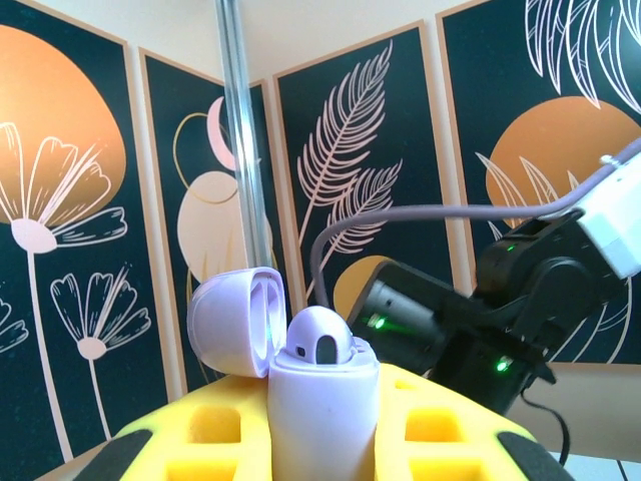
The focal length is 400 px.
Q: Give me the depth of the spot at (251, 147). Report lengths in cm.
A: 87.9 cm.
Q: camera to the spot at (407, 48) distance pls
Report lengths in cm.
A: 72.2 cm.
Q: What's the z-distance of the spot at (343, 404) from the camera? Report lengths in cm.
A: 7.0 cm.
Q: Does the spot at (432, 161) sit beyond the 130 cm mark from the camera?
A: No.
